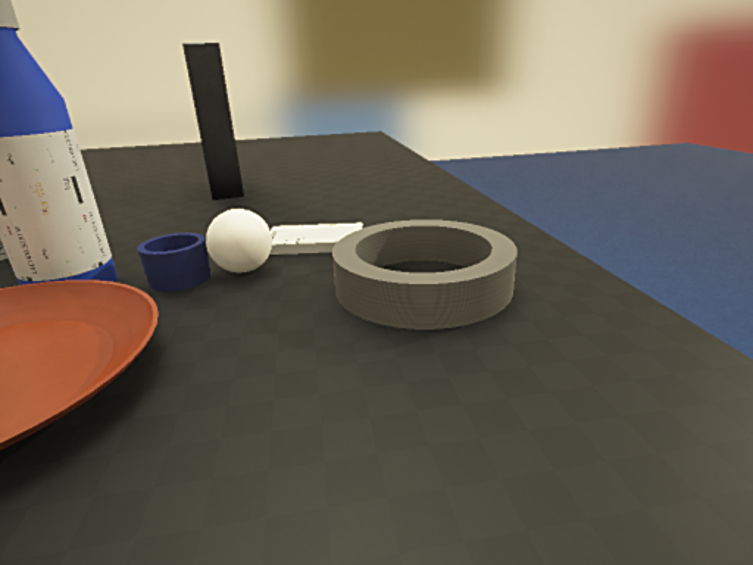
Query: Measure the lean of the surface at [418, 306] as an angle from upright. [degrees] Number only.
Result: 0
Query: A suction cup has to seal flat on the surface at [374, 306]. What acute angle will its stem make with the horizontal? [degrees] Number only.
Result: 0
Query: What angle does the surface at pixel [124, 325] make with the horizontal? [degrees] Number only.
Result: 27
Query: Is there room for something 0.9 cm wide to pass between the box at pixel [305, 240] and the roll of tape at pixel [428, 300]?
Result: yes
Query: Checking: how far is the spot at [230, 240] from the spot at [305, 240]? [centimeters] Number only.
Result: 6.2
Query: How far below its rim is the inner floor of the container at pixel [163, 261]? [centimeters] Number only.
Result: 1.8
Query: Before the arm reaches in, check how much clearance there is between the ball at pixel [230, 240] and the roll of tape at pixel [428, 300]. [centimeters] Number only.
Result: 4.7
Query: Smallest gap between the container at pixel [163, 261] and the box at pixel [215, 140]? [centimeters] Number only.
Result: 19.1
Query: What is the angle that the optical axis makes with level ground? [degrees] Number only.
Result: 24
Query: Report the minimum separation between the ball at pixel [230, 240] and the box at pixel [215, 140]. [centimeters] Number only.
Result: 19.2
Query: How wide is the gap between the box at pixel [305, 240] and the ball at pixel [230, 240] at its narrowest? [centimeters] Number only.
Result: 0.9
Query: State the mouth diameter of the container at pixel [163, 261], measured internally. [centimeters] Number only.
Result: 3.1
